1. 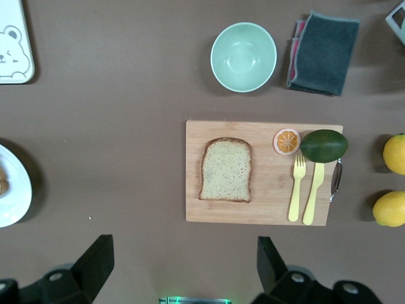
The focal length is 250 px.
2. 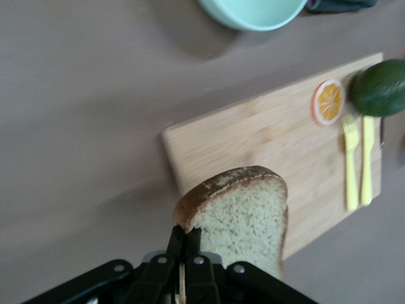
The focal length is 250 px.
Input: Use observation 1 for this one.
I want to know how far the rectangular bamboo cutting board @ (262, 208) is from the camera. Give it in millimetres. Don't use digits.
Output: five hundred sixty-nine millimetres
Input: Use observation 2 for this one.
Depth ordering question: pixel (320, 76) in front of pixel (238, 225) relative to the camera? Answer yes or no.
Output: no
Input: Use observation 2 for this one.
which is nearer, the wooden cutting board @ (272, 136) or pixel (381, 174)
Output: the wooden cutting board @ (272, 136)
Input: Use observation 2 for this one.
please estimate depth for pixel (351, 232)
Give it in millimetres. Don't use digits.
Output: four hundred thirty millimetres
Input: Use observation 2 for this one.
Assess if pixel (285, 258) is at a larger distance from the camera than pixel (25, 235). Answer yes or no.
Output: yes
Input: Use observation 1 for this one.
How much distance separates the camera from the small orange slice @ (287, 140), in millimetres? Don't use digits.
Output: five hundred nineteen millimetres
